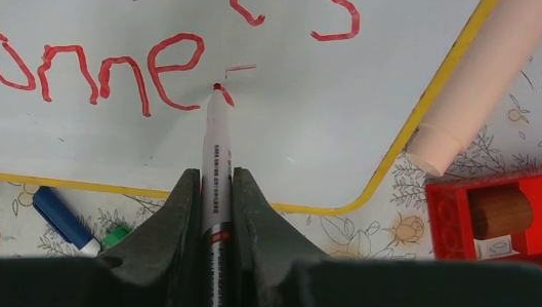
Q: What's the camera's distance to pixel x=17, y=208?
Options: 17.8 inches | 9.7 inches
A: 9.7 inches
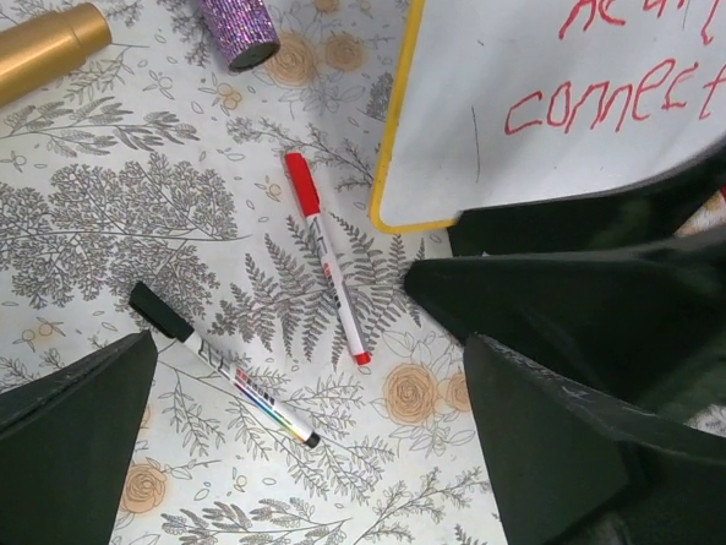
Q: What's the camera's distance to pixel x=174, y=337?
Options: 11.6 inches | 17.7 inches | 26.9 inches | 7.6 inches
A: 11.6 inches
